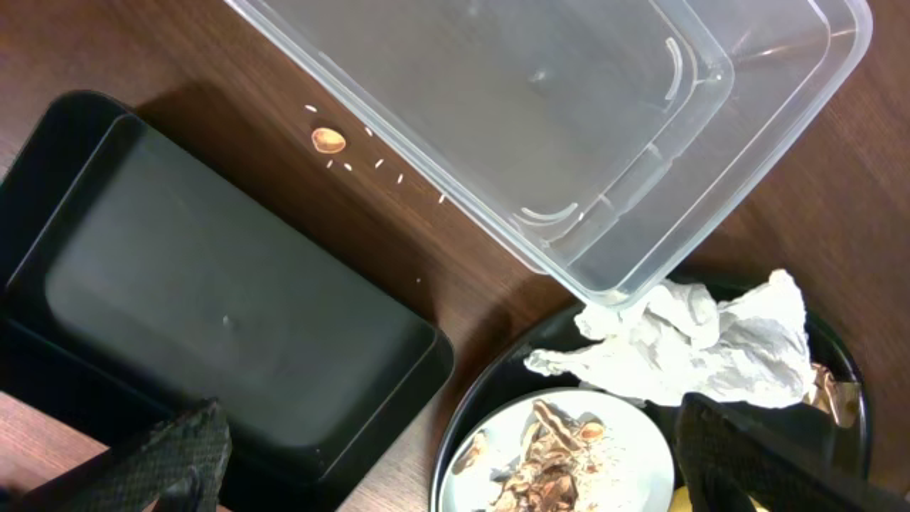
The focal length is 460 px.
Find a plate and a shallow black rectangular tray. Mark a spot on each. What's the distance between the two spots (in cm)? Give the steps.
Plate: pixel (640, 450), depth ≈ 36.1 cm
Shallow black rectangular tray: pixel (178, 305), depth ≈ 31.2 cm
Gap in the image plane ≈ 35.5 cm
Depth gap = 36.1 − 31.2 = 4.9 cm
Straight-line distance = √(gap in the image plane² + depth gap²) = √(35.5² + 4.9²) = 35.8 cm
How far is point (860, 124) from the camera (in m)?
0.333
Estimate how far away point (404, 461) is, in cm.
36.1
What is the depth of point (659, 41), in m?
0.302
